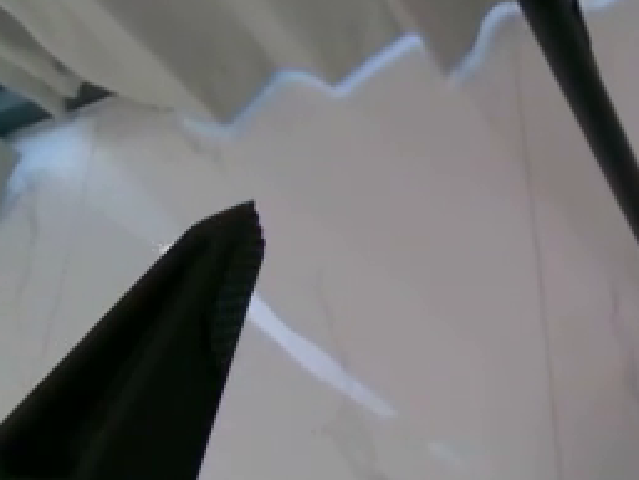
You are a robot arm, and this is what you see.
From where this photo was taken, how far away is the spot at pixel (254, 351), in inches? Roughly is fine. 44 in.
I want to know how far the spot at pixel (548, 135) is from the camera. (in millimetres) 1045 mm.
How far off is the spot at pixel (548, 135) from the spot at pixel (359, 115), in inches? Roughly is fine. 12 in.
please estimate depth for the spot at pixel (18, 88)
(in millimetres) 1516 mm.
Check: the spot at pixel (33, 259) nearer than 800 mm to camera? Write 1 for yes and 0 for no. 0
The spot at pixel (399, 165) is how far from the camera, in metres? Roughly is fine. 1.16 m.
